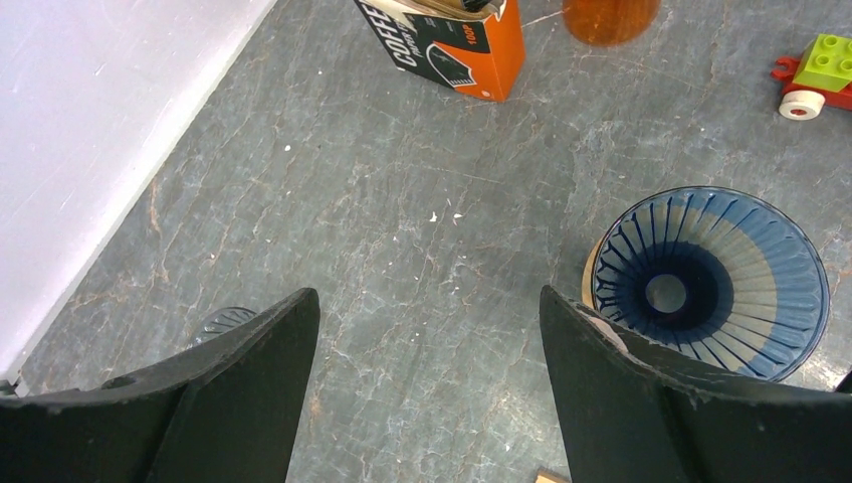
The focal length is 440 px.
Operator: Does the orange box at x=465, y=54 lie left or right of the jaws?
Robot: Right
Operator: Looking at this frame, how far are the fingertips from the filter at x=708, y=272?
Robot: Approximately 183 mm
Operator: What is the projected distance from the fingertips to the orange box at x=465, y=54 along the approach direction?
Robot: Approximately 284 mm
